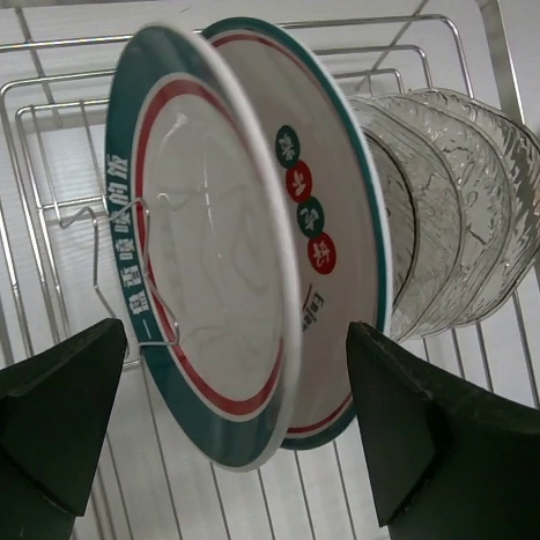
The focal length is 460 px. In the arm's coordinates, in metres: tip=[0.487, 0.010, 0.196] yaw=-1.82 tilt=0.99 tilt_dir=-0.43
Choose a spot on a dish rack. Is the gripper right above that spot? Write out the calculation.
Dish rack: pixel (45, 79)
Where the gripper would land: (191, 326)
Gap right in the image ≈ -0.086 m
Gap up in the image ≈ 0.151 m
Image right, in the arm's axes = (cos(yaw), sin(yaw)) = (cos(-1.82), sin(-1.82)) = (-0.247, -0.969)
Image up, in the arm's axes = (-sin(yaw), cos(yaw)) = (0.969, -0.247)
Move = gap right × image right + gap up × image up = -0.086 × (-0.247, -0.969) + 0.151 × (0.969, -0.247) = (0.168, 0.046) m
New position = tip + move = (0.487, 0.010) + (0.168, 0.046) = (0.655, 0.056) m
Distance to move = √(0.168² + 0.046²) = 0.174 m
Lined up (within 0.02 m)? 0.174 ≥ 0.02, so no
